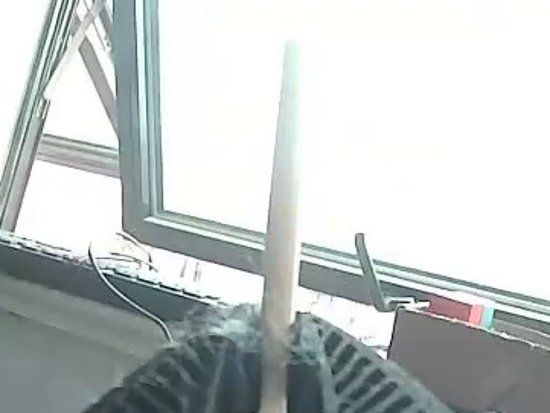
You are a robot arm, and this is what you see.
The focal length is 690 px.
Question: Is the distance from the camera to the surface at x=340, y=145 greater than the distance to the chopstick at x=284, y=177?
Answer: yes

